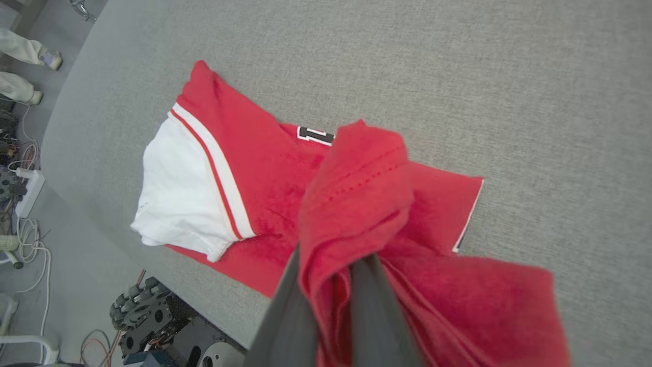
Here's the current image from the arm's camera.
(1) In this picture, how far from the camera is the point at (x=350, y=60) in cm? Roughly is fine. Tell me briefly.
Solution: Estimated at 21 cm.
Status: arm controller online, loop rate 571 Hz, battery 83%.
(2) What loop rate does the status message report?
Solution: 571 Hz
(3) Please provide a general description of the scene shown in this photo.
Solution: A red and white garment lies bunched up on a grey surface, with part of the fabric raised at the dark gripper. Cables and dark mechanical equipment are visible on the left beyond the edge of the surface. Part of a person's light-coloured legwear and shoes can also be seen in the upper left.
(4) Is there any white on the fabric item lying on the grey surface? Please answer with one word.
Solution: Yes
(5) Say which is more distant from the camera: the shirt at pixel (x=244, y=152) or the point at (x=223, y=69). Tell me briefly.
Solution: I think the point at (x=223, y=69).
